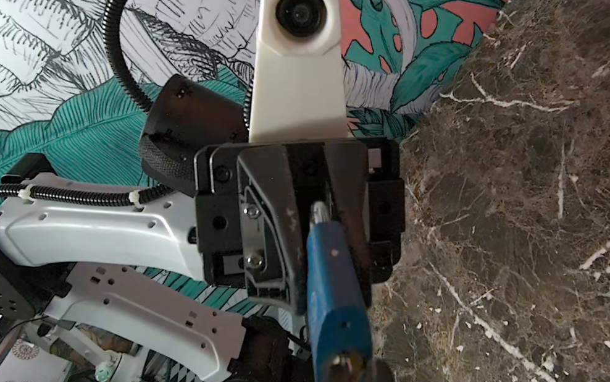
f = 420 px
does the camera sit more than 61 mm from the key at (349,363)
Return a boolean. true
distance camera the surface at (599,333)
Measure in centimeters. 30.9
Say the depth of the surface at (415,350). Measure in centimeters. 47.3
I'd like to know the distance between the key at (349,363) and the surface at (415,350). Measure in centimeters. 42.3
